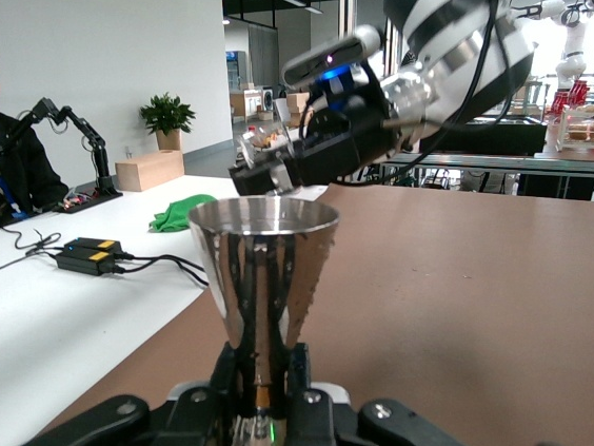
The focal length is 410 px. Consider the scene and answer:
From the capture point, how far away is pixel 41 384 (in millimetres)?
473

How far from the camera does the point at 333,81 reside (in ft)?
1.266

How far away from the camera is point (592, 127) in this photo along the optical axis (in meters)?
1.713

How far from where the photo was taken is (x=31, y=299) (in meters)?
0.666

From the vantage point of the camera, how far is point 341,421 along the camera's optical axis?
11.4cm

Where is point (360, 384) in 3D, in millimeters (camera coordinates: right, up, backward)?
(72, -182, -460)

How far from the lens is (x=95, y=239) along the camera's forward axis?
0.830 m

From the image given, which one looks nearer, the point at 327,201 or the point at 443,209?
the point at 443,209

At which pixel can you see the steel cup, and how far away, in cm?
(263, 259), 10.9 cm

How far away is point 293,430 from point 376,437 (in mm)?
23

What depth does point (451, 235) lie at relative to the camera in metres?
0.877

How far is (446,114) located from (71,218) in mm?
985

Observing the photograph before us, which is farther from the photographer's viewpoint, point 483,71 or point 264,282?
point 483,71

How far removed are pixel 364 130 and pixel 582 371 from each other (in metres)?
0.380

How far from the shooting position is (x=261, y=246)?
0.108 meters

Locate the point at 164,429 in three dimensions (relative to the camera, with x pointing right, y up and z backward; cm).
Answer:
(-3.3, -5.1, -10.0)

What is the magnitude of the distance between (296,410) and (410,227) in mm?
851
